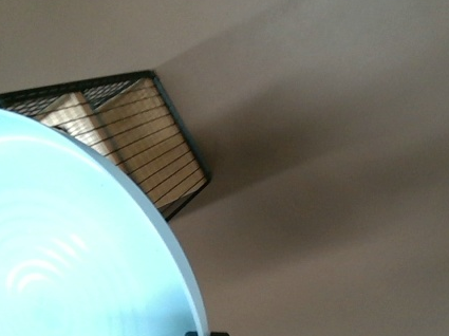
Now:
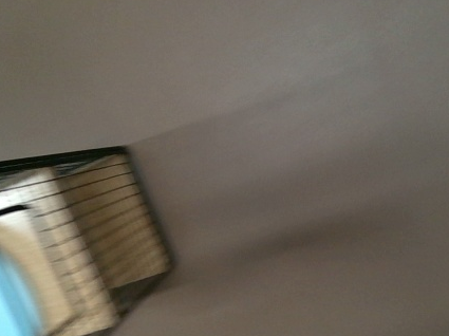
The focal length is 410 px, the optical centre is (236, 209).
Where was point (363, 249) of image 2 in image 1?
[394, 149]
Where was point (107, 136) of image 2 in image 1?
[135, 62]
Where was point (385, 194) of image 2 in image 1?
[413, 89]
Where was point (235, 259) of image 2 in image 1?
[267, 170]
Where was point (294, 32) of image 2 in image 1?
out of view
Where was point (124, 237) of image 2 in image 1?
[158, 154]
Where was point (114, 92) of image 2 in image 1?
[136, 16]
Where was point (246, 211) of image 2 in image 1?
[274, 122]
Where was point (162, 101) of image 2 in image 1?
[181, 19]
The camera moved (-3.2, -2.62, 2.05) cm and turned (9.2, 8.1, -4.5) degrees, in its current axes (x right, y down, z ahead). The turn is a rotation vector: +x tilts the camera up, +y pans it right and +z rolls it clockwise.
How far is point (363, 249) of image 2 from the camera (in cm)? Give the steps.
Same point in image 1: (394, 149)
Lens distortion: small
Without the rotation = (394, 149) rotated by (-9.2, -8.1, 4.5) degrees = (331, 226)
Disparity in x = 331 - 363 = -32 px
Pixels from centre = 331 - 236 = 95 px
Depth = (focal length · move right - pixels from centre · move ahead) / disparity = (410 · (-3.2) - 95 · 2.05) / (-32) = (-1312 - 194.75) / (-32) = -1506.75 / (-32) = 47.1 cm
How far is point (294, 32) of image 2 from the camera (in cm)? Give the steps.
Same point in image 1: out of view, so can't triangulate
Depth ≈ 42.7 cm
